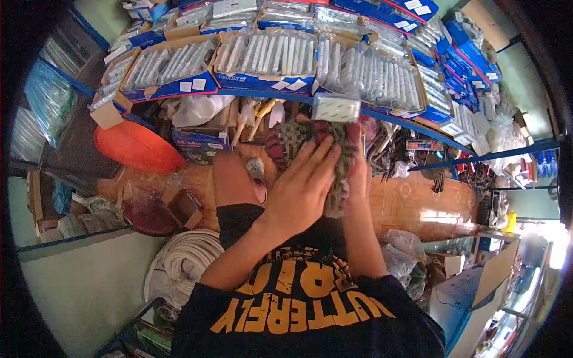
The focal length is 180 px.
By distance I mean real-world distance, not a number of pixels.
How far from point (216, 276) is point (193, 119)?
0.726m

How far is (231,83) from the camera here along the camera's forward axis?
0.353m

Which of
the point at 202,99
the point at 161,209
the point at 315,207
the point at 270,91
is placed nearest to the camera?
the point at 315,207

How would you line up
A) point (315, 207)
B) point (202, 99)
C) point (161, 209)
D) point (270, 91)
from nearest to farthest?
point (315, 207), point (270, 91), point (202, 99), point (161, 209)

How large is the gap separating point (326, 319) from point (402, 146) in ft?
3.590

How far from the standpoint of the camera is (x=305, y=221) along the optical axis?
259 mm

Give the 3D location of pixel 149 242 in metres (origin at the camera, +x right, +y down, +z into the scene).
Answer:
(-0.823, 0.349, 0.784)

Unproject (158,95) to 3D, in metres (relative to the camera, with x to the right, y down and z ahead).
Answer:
(-0.329, -0.215, 0.329)

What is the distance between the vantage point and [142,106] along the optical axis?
2.019ft

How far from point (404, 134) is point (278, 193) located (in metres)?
1.039

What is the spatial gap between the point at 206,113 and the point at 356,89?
643mm

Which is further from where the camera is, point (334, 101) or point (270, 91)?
point (270, 91)

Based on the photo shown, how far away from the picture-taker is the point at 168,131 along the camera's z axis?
739 mm

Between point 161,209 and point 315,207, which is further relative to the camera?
point 161,209

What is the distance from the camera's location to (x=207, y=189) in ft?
3.456

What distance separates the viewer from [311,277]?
0.343 metres

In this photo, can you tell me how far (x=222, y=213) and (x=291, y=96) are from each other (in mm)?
380

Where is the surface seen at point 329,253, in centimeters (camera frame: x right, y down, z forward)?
(10.3, 19.3, 46.3)

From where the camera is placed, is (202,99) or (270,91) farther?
(202,99)

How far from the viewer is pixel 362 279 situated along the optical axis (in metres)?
0.350

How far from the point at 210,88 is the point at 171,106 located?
515 millimetres

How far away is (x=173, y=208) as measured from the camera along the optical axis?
92.7 centimetres

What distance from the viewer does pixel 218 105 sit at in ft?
2.323
